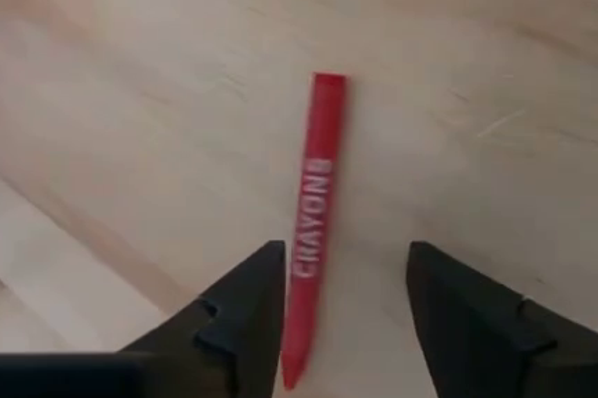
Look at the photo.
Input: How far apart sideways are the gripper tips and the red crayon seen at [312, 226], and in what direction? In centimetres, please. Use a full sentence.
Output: Laterally, the red crayon seen at [312, 226] lies away from the gripper tips by 1.0 centimetres to the left.
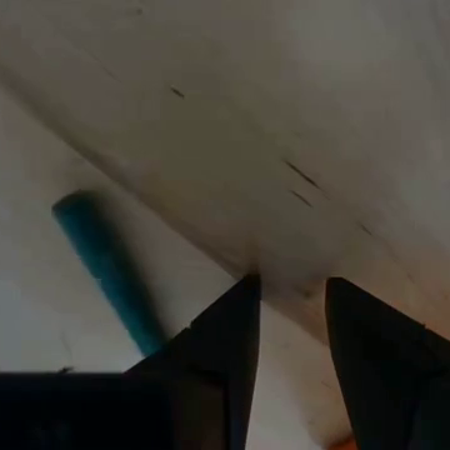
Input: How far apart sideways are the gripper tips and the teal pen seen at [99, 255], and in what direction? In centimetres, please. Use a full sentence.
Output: Laterally, the teal pen seen at [99, 255] lies away from the gripper tips by 5.0 centimetres to the left.
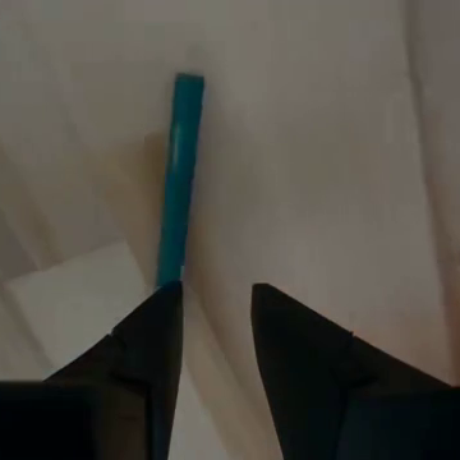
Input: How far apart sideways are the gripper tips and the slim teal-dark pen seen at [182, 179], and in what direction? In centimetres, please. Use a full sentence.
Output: Laterally, the slim teal-dark pen seen at [182, 179] lies away from the gripper tips by 1.2 centimetres to the left.
